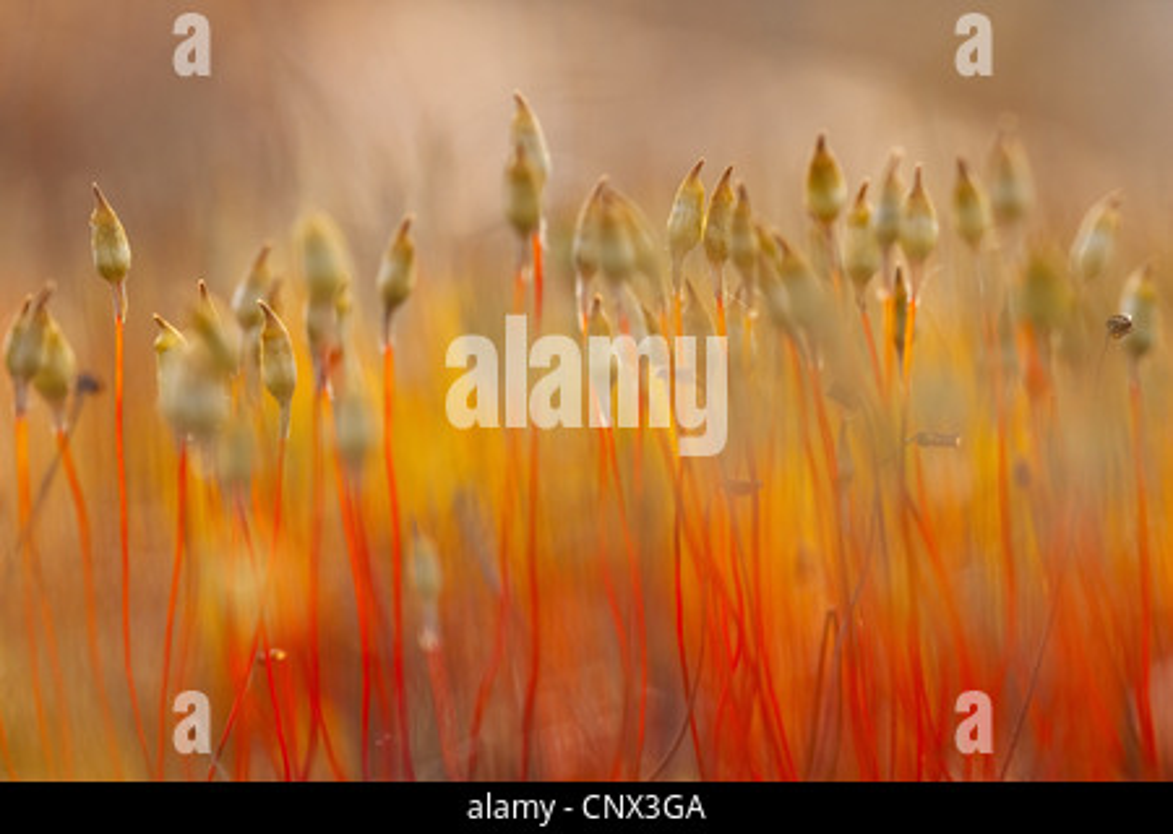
Q1. How far is the slender stalk seen at (x=530, y=540) from me, looking through this camera (centimetres)?
A1. Approximately 10.4 cm

Q2. How far is the pointed capsule seen at (x=277, y=363) from me, looking through this camera (centimetres)?
A2. Approximately 9.4 cm

Q3. How far is the orange stem seen at (x=126, y=519) from me, looking through this camera (centimetres)?
A3. Approximately 10.2 cm

